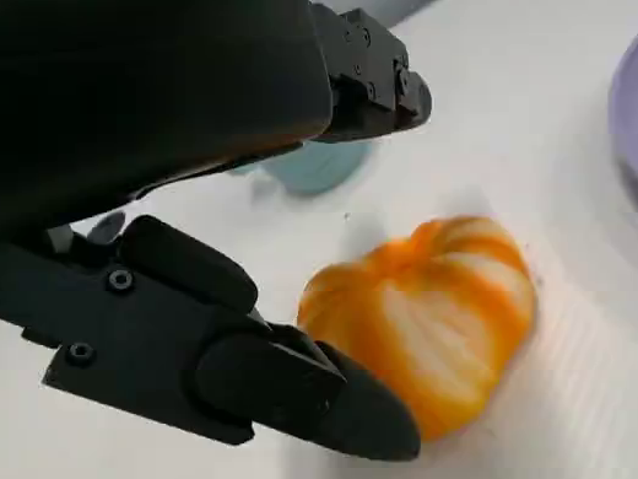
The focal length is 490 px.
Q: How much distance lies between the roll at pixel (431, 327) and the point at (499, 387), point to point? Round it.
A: 4 cm
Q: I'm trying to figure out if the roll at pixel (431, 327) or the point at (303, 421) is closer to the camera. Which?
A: The point at (303, 421)
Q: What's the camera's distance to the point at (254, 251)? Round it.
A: 32 cm
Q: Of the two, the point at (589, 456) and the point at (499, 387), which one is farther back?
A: The point at (499, 387)
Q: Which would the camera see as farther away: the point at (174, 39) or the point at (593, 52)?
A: The point at (593, 52)
